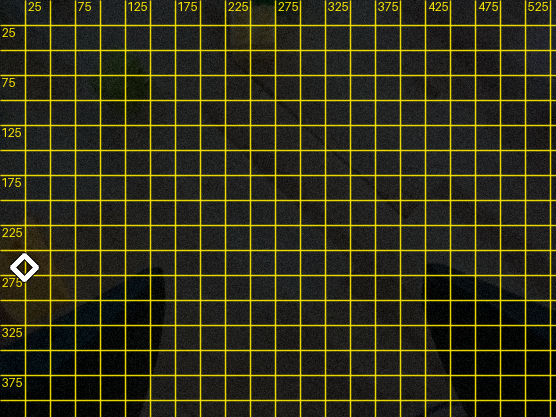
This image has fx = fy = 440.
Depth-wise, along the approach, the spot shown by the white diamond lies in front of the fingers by 13.9 centimeters.
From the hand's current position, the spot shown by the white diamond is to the left.
